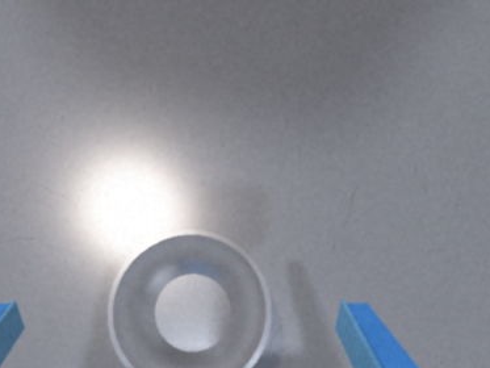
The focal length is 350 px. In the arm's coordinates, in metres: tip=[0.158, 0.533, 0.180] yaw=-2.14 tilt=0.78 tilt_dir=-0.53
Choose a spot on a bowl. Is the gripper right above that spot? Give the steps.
Bowl: pixel (189, 313)
Going straight down, the gripper lands at: (199, 325)
Gap right in the image ≈ -0.006 m
Gap up in the image ≈ 0.007 m
Image right, in the arm's axes = (cos(yaw), sin(yaw)) = (cos(-2.14), sin(-2.14)) = (-0.539, -0.842)
Image up, in the arm's axes = (-sin(yaw), cos(yaw)) = (0.842, -0.539)
Move = gap right · image right + gap up · image up = -0.006 · (-0.539, -0.842) + 0.007 · (0.842, -0.539) = (0.009, 0.001) m
Target = tip + move = (0.158, 0.533) + (0.009, 0.001) = (0.167, 0.534) m
Distance to move = √(0.009² + 0.001²) = 0.009 m
Lined up (within 0.02 m)? 0.009 < 0.02, so yes
